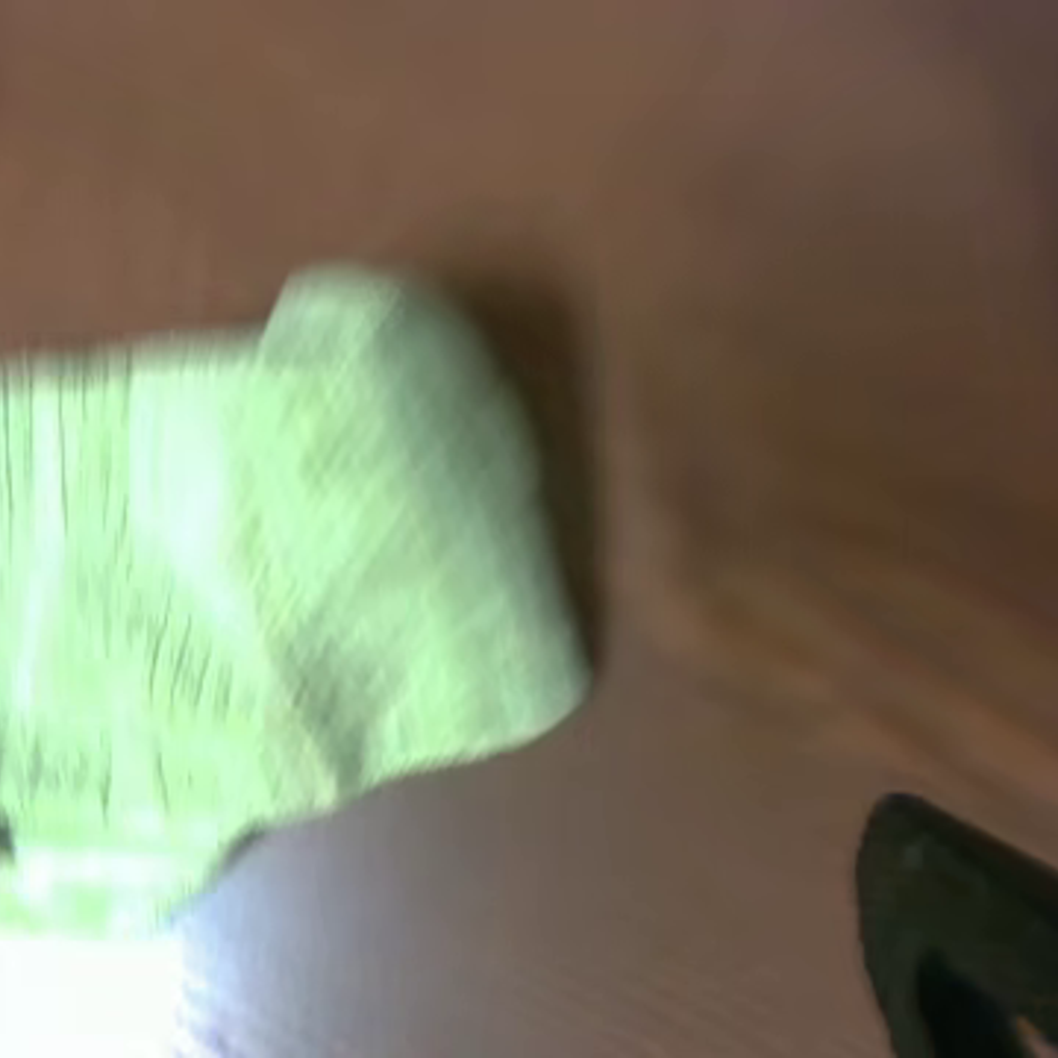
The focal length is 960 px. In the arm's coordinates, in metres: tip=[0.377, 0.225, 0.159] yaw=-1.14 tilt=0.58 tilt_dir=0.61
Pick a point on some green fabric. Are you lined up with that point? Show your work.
Green fabric: pixel (251, 618)
Going straight down, the gripper lands at: (469, 739)
Gap right in the picture ≈ -0.062 m
Gap up in the picture ≈ 0.033 m
Picture right, in the arm's axes = (cos(yaw), sin(yaw)) = (cos(-1.14), sin(-1.14)) = (0.418, -0.909)
Picture up, in the arm's axes = (-sin(yaw), cos(yaw)) = (0.909, 0.418)
Move = gap right × picture right + gap up × picture up = -0.062 × (0.418, -0.909) + 0.033 × (0.909, 0.418) = (0.004, 0.070) m
Goal = tip + move = (0.377, 0.225) + (0.004, 0.070) = (0.381, 0.295) m
Distance to move = √(0.004² + 0.070²) = 0.070 m
Lined up (within 0.02 m)? 0.070 ≥ 0.02, so no
